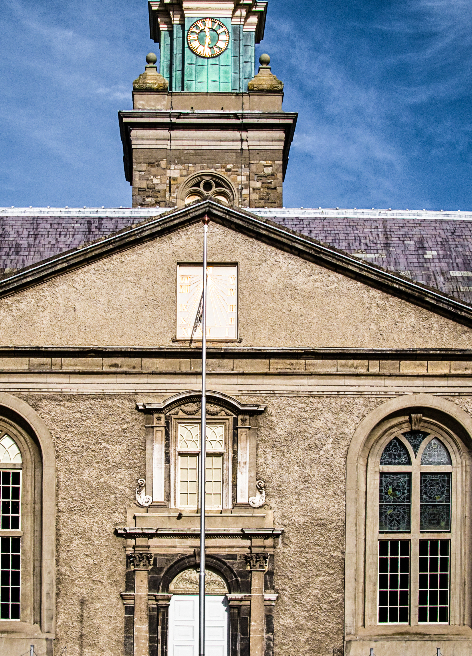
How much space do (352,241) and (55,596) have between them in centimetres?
1380

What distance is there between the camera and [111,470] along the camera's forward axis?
22.7 metres

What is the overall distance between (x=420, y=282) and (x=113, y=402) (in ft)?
28.9

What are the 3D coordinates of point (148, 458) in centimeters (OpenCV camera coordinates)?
(-229, 339, 2271)

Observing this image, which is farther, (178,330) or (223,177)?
(223,177)

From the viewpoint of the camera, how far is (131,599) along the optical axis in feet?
73.2

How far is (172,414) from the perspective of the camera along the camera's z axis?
23.0 m

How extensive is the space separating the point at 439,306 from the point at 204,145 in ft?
49.2

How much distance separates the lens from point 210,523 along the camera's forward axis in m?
22.6

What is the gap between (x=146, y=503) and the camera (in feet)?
74.1

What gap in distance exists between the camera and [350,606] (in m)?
22.7

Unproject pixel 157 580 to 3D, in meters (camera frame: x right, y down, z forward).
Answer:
(-2.02, 6.46, 22.43)

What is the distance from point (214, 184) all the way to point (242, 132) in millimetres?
2451

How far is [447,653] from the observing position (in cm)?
2275

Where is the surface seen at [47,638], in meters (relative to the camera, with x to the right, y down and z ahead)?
(-4.79, 7.90, 22.15)

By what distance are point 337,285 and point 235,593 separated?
8.47 metres

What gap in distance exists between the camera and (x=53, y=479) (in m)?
22.6

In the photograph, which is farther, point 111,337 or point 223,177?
point 223,177

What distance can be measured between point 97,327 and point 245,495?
19.3 ft

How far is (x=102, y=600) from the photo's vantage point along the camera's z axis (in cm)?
2239
